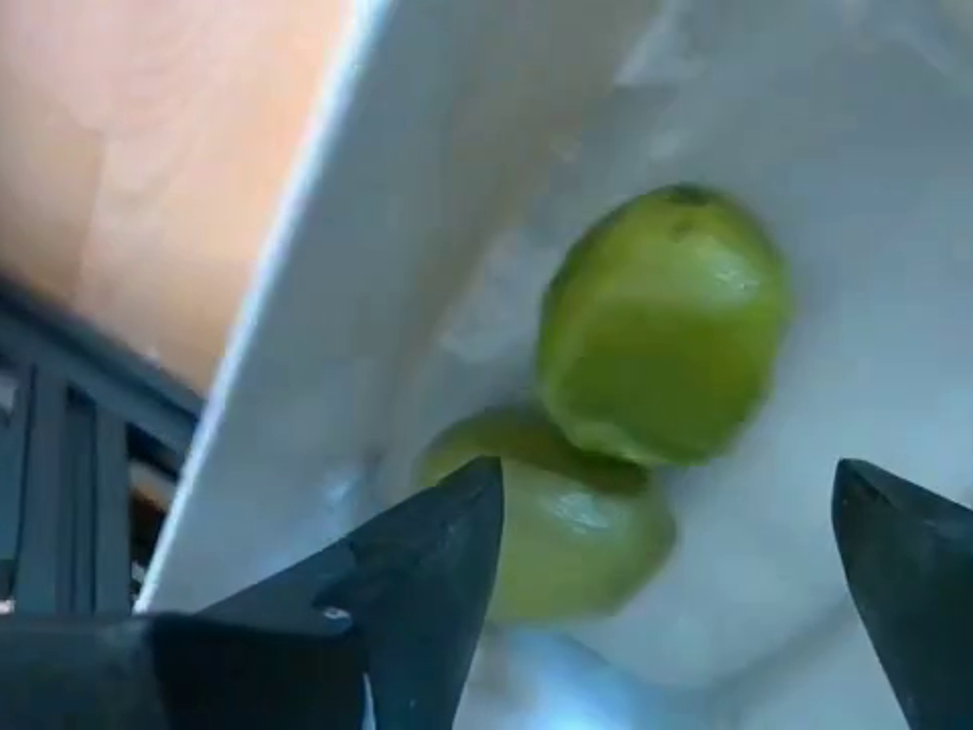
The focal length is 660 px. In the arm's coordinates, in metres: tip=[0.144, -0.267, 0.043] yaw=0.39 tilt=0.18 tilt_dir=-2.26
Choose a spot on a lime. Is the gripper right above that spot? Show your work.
Lime: pixel (669, 295)
Spot straight below the gripper: (658, 405)
Offset right in the picture ≈ 0.001 m
Offset up in the picture ≈ 0.024 m
Picture right, in the arm's axes = (cos(yaw), sin(yaw)) = (cos(0.39), sin(0.39)) = (0.925, 0.380)
Picture up, in the arm's axes = (-sin(yaw), cos(yaw)) = (-0.380, 0.925)
Move = offset right · picture right + offset up · picture up = 0.001 · (0.925, 0.380) + 0.024 · (-0.380, 0.925) = (-0.008, 0.023) m
Target = tip + move = (0.144, -0.267) + (-0.008, 0.023) = (0.136, -0.244) m
Length of the move = √((-0.008)² + 0.023²) = 0.024 m
Lined up (within 0.02 m)? 0.024 ≥ 0.02, so no
